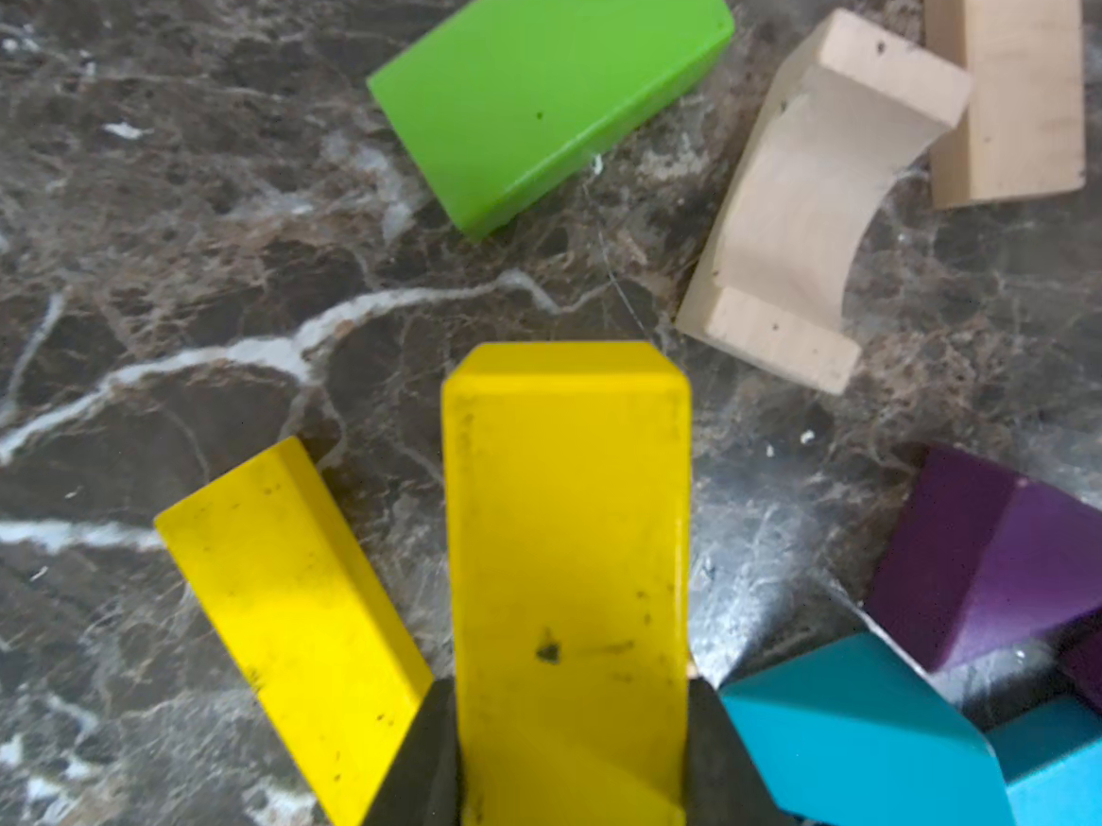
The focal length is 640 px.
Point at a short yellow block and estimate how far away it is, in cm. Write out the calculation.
Position in the image: (566, 421)
Endpoints: (452, 599), (686, 599)
Apparent span = 686 - 452 = 234 px
Actual span ≈ 2.7 cm
Distance from the camera = focal length · actual span / apparent span = 640 · 2.7 / 234 = 7.4 cm
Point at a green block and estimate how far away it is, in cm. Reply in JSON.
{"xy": [597, 31], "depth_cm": 11.1}
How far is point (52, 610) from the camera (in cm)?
14.7
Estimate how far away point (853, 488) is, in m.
0.150
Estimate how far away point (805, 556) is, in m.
0.151
